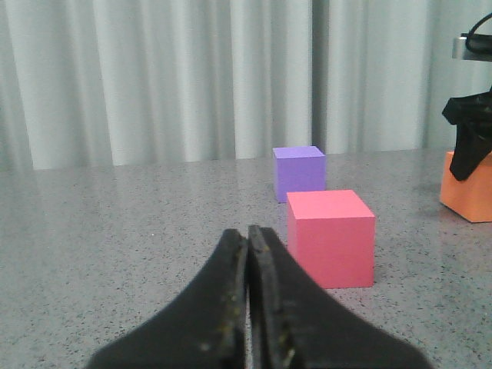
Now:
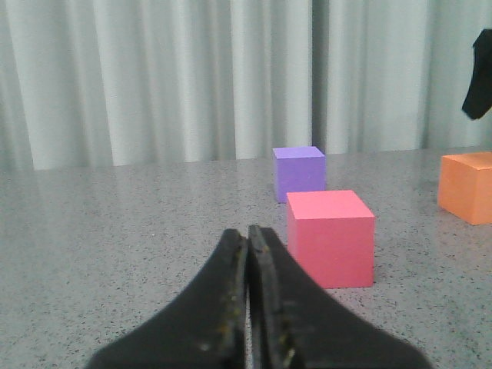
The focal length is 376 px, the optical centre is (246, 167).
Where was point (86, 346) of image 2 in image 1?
[85, 346]
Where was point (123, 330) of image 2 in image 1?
[123, 331]
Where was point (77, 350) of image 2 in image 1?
[76, 350]
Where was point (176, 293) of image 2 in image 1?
[176, 293]
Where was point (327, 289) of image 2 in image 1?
[327, 289]
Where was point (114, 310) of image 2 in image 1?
[114, 311]
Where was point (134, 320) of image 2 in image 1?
[133, 321]
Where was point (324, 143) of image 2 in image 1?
[324, 143]
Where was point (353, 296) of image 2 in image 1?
[353, 296]
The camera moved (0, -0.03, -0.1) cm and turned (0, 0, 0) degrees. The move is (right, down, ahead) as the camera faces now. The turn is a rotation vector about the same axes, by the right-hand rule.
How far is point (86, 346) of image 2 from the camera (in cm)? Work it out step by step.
Match in image 1: (85, 346)
Lens distortion: small
Without the rotation = (85, 346) rotated by (0, 0, 0) degrees = (85, 346)
Disparity in x = 85 - 86 = -1 px, too small to triangulate
Depth ≈ 25.2 cm
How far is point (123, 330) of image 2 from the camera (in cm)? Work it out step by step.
Match in image 1: (123, 331)
Lens distortion: small
Without the rotation = (123, 331) rotated by (0, 0, 0) degrees = (123, 331)
Disparity in y = 331 - 330 = 1 px, too small to triangulate
Depth ≈ 26.5 cm
